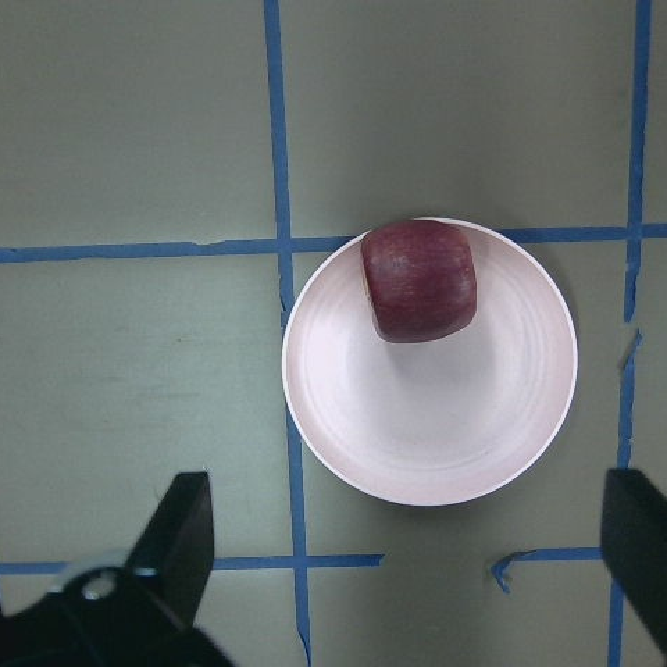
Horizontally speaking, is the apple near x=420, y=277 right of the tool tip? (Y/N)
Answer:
Y
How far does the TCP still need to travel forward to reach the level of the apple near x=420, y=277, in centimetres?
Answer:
22.4 cm
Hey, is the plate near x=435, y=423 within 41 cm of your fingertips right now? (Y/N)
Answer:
Y
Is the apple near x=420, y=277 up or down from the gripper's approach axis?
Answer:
up
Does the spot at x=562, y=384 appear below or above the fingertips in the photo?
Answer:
above
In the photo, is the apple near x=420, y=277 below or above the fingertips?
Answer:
above
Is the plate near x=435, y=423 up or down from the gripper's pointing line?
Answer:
down
